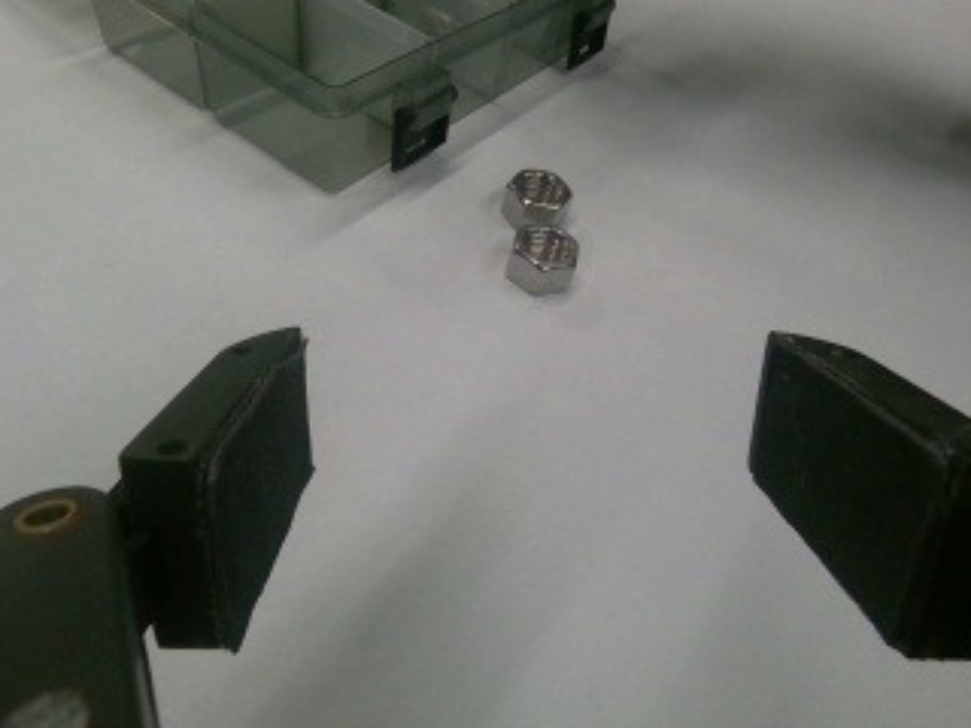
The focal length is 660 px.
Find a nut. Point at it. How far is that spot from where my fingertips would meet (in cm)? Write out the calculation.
Where the fingertips would meet: at (524, 401), depth ~ 11.2 cm
Nut: at (541, 256), depth ~ 20.5 cm
Ahead = object depth - fingertip depth = 20.5 - 11.2 = 9.3 cm
Right of the fingertips ~ 1.4 cm
Down from the fingertips ~ -4.0 cm
Distance = sqrt(ahead**2 + right**2 + down**2) = sqrt(9.3**2 + 1.4**2 + (-4.0)**2) = 10.2 cm
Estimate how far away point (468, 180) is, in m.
0.242
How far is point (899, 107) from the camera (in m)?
0.328
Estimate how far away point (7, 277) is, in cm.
18.6
